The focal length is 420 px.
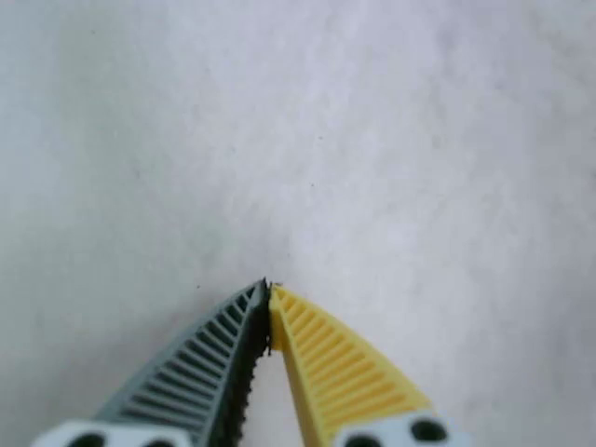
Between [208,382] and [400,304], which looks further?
[400,304]

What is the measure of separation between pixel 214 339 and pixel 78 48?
5.11 inches

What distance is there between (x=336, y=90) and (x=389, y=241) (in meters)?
0.059

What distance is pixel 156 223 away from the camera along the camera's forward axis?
0.494 ft

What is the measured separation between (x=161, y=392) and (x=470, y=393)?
0.333 feet

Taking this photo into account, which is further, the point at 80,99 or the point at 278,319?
the point at 80,99

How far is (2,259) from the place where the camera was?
0.486 feet

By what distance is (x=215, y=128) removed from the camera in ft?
0.509

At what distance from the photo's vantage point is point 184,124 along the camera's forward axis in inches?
6.13

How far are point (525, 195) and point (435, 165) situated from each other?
0.033 meters

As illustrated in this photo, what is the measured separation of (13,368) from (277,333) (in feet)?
0.315

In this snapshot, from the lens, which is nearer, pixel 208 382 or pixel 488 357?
pixel 208 382

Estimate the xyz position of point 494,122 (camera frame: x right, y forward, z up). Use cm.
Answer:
(7.0, 15.1, 3.7)

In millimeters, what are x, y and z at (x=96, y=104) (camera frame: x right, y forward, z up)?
(-76, 158, 45)

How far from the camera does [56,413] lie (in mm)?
142

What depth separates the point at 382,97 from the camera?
15.4 cm

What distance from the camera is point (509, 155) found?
0.490 ft

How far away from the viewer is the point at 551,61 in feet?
0.505

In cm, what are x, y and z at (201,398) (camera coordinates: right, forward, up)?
(-1.9, 8.4, -3.4)

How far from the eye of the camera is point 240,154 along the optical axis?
153 mm

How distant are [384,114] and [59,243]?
0.126 metres
